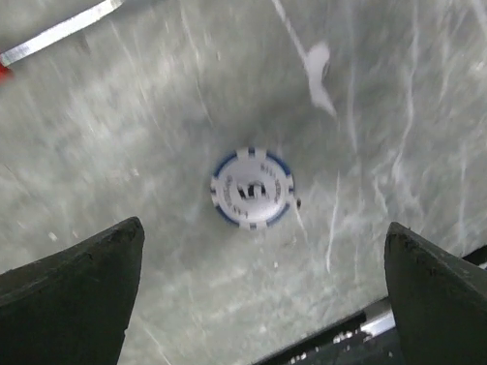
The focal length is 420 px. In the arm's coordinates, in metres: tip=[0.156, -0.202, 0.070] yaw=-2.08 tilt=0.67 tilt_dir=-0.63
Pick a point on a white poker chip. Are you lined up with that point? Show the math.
White poker chip: at (252, 181)
Where the gripper would land if lowered vertically: (257, 189)
Gap right in the picture ≈ -0.003 m
Gap up in the picture ≈ 0.004 m
Picture right, in the arm's axes = (cos(yaw), sin(yaw)) = (cos(-2.08), sin(-2.08)) = (-0.487, -0.873)
Picture up, in the arm's axes = (-sin(yaw), cos(yaw)) = (0.873, -0.487)
Move = gap right * picture right + gap up * picture up = -0.003 * (-0.487, -0.873) + 0.004 * (0.873, -0.487) = (0.005, 0.001) m
Target = tip + move = (0.156, -0.202) + (0.005, 0.001) = (0.161, -0.201) m
Distance to move = sqrt(0.005^2 + 0.001^2) = 0.005 m
Lined up (within 0.02 m)? 0.005 < 0.02, so yes
